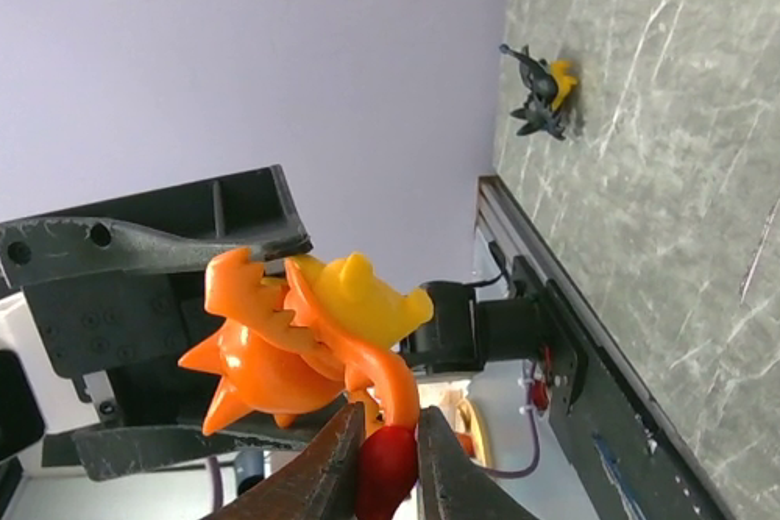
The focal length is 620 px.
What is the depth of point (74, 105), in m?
0.715
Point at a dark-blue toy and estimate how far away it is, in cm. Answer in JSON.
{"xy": [545, 94], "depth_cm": 50.6}
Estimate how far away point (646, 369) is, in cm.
42.9
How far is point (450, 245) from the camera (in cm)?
88.0
